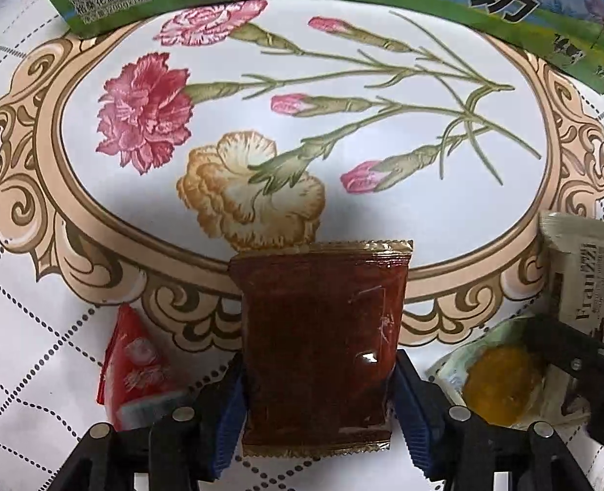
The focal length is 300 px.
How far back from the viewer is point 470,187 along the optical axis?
0.414 feet

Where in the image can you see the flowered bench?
(0,298)

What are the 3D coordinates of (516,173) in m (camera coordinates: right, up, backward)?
(0.111, 0.041, -0.126)

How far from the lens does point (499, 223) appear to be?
0.419 feet

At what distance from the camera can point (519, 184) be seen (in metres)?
0.13

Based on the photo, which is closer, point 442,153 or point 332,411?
point 332,411

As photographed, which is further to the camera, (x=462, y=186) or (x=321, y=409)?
(x=462, y=186)

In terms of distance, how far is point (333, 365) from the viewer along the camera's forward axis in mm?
93

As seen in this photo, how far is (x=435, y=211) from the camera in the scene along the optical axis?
12.7cm

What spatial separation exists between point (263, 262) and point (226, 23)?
0.408 feet

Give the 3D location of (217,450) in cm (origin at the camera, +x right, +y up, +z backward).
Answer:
(-2.2, -5.1, -6.1)

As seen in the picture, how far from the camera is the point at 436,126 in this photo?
0.410 ft

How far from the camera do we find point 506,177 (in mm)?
126

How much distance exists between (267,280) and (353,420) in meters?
0.06

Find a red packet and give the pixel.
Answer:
(132, 366)

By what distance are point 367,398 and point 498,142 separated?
0.451 feet

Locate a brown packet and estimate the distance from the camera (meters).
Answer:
(320, 346), 0.093 meters

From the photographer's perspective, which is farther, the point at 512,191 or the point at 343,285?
the point at 512,191

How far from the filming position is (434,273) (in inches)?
5.07

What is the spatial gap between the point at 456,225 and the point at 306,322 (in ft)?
0.28
